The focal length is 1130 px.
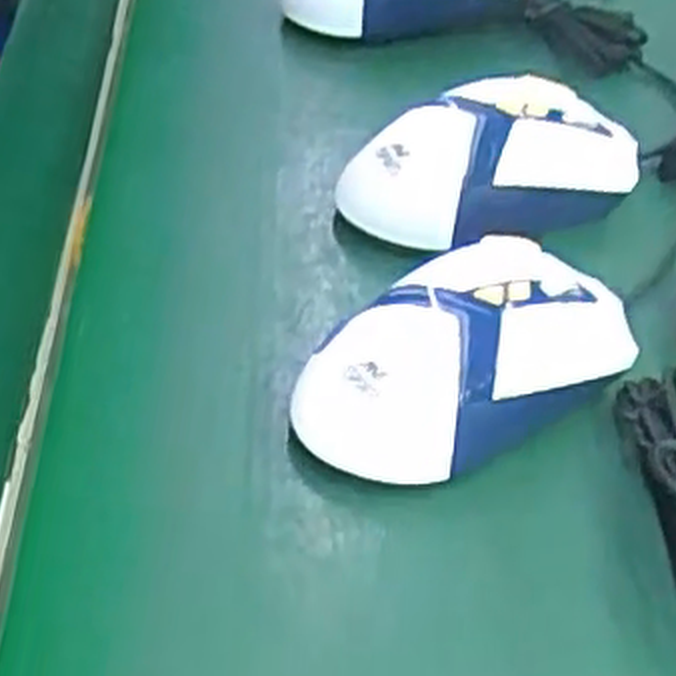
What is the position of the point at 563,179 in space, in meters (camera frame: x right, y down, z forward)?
(0.089, -0.063, 0.459)

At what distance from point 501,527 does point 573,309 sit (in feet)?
0.27

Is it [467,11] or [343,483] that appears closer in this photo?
[343,483]

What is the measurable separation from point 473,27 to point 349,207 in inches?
7.20

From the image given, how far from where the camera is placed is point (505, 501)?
1.206ft

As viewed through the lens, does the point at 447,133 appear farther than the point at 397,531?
Yes

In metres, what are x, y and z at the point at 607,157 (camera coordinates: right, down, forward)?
(0.110, -0.074, 0.475)

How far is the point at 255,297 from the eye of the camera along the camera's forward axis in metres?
0.44

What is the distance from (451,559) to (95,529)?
0.377 ft

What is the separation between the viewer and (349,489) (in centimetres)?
36.5

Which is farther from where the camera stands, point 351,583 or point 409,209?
point 409,209

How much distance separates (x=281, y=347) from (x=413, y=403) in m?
0.07

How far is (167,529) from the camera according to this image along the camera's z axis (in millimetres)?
357

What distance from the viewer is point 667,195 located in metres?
0.51

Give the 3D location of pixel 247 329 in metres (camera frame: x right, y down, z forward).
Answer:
(-0.034, -0.003, 0.426)

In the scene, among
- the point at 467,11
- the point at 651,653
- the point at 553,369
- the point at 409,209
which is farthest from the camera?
the point at 467,11

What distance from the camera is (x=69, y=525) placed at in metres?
0.37

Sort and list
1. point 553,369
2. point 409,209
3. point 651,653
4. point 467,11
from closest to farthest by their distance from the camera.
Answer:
point 651,653 < point 553,369 < point 409,209 < point 467,11

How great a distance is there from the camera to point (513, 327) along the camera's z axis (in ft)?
1.22

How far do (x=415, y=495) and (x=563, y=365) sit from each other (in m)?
0.07

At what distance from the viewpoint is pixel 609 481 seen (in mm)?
375

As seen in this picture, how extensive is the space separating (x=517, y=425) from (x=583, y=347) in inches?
1.43

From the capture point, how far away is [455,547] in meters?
0.35
